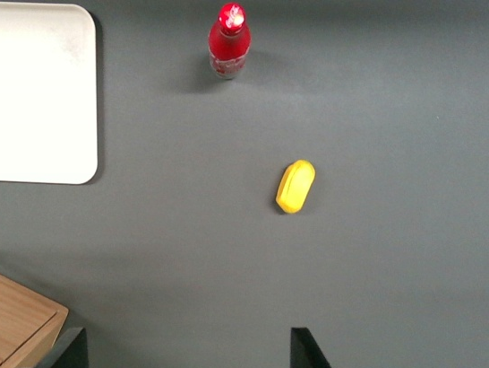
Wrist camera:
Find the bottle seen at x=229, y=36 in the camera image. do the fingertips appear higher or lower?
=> lower
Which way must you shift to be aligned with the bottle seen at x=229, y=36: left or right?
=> right
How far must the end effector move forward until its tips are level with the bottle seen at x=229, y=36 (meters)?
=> 0.241
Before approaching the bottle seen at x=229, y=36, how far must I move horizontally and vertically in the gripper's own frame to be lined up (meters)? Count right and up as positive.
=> 0.033, 0.216
